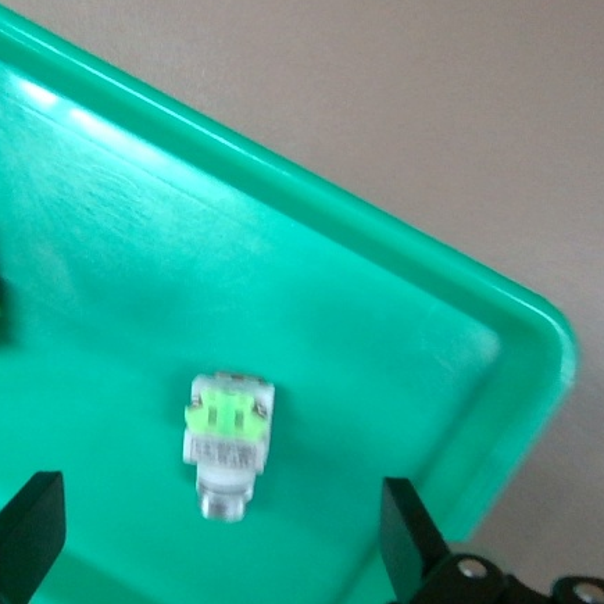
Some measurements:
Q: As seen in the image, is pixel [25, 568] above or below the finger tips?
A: below
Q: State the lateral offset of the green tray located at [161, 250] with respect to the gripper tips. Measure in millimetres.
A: left by 36 millimetres
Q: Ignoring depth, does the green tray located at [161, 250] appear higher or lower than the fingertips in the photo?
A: higher
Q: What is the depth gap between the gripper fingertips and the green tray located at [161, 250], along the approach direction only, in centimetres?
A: ~10.3 centimetres
